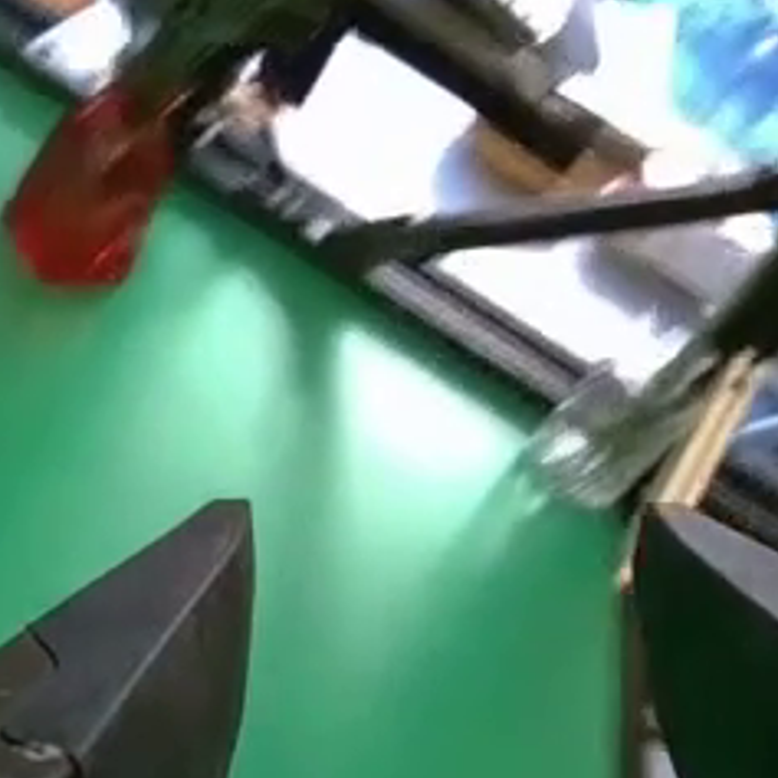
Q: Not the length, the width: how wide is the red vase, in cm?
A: 6cm.
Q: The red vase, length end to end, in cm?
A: 10cm.
